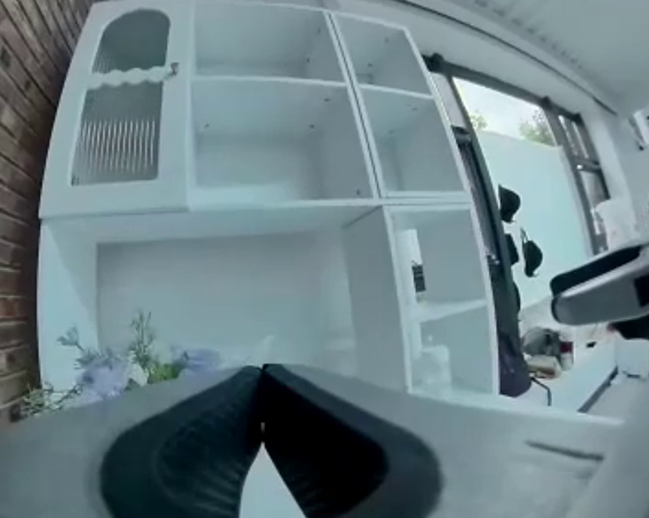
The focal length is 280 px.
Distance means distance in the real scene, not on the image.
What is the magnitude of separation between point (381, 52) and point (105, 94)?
2.939 feet

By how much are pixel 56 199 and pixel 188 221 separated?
266 mm

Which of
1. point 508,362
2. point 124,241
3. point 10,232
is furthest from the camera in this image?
point 508,362

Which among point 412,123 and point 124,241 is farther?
point 412,123

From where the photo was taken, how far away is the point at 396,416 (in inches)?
3.06

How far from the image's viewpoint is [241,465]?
0.092 m

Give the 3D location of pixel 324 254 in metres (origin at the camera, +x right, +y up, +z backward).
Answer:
(0.001, 0.014, -0.865)

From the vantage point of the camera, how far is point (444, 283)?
0.810 metres

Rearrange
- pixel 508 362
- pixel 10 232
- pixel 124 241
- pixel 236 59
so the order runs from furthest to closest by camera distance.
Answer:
1. pixel 508 362
2. pixel 236 59
3. pixel 124 241
4. pixel 10 232

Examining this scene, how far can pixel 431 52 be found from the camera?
173.1 centimetres

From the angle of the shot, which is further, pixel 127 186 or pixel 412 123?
pixel 412 123

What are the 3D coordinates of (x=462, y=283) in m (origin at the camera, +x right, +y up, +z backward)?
(0.375, -0.070, -0.748)

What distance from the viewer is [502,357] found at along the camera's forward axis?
4.457 ft

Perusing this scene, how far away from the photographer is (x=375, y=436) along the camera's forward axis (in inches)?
2.66

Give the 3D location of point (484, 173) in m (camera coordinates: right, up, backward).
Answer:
(1.013, 0.505, -1.633)

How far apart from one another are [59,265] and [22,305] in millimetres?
179

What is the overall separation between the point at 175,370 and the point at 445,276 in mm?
758

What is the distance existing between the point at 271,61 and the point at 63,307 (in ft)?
3.141

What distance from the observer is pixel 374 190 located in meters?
0.603

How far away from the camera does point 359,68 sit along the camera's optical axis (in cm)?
92.5

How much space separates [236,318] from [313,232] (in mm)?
347

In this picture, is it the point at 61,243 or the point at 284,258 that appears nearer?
the point at 61,243

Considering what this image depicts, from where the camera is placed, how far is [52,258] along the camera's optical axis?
36.7 centimetres
